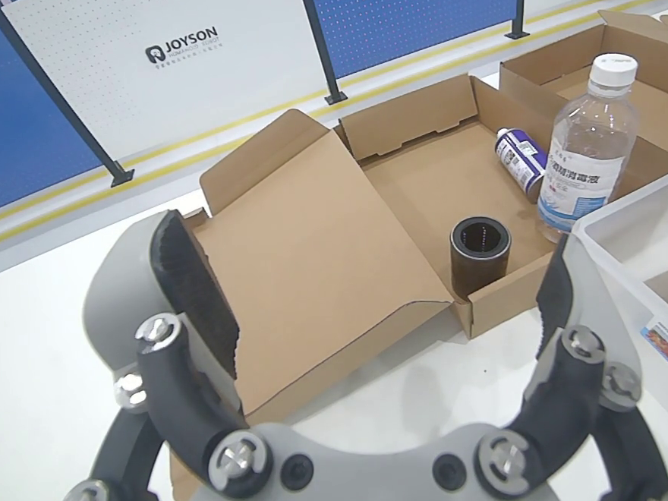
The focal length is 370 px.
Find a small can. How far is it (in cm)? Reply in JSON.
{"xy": [517, 150], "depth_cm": 42.5}
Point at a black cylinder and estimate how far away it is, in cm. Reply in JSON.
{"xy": [480, 240], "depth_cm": 33.1}
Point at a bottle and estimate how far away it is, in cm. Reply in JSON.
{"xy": [594, 133], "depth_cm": 28.1}
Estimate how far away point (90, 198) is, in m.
2.199
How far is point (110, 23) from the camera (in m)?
1.834
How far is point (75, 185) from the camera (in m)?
2.315
